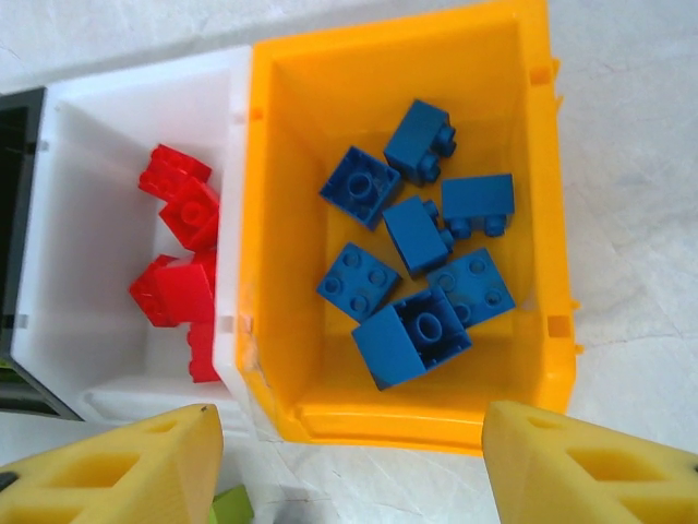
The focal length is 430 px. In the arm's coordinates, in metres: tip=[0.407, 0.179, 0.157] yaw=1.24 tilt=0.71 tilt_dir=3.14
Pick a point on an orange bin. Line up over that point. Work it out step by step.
Orange bin: at (257, 218)
Going straight down, the gripper lands at: (416, 385)
Offset right in the picture ≈ -0.053 m
Offset up in the picture ≈ 0.069 m
Picture right, in the arm's axes = (cos(yaw), sin(yaw)) = (cos(1.24), sin(1.24)) = (0.325, 0.946)
Picture up, in the arm's axes = (-sin(yaw), cos(yaw)) = (-0.946, 0.325)
Move = offset right · picture right + offset up · picture up = -0.053 · (0.325, 0.946) + 0.069 · (-0.946, 0.325) = (-0.082, -0.028) m
Goal = tip + move = (0.407, 0.179) + (-0.082, -0.028) = (0.325, 0.151) m
Distance to move = √((-0.082)² + (-0.028)²) = 0.087 m
Lined up to begin with (within 0.02 m)? 0.087 ≥ 0.02, so no
